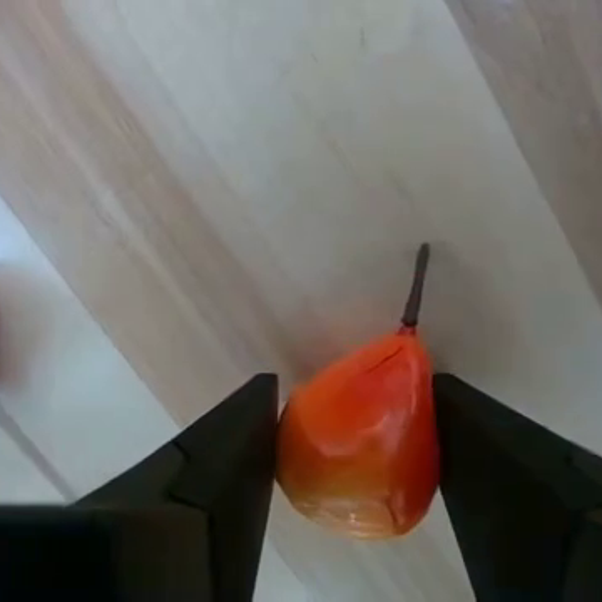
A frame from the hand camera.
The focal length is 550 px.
**The orange-red pear-shaped toy fruit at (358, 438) closer than 0.008m to the fingertips? Reply YES or NO.**
NO

